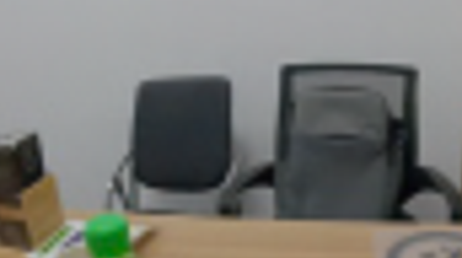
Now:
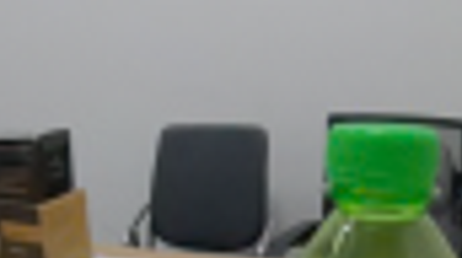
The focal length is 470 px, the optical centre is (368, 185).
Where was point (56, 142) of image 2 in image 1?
[29, 145]
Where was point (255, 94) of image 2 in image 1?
[221, 44]
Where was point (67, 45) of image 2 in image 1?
[50, 11]
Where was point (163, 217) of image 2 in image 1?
[144, 163]
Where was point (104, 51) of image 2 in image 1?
[84, 14]
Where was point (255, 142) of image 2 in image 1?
[220, 91]
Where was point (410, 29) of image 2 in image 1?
out of view
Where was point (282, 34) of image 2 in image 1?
out of view
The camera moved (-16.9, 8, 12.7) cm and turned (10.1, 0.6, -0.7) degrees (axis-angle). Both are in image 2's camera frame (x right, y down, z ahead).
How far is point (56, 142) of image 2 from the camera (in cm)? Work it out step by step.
In image 1: (29, 145)
Lens distortion: too large to triangulate
Estimated depth ≈ 42.7 cm
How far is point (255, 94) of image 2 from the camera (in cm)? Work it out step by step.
In image 1: (221, 44)
Lens distortion: too large to triangulate
Estimated depth ≈ 156.7 cm
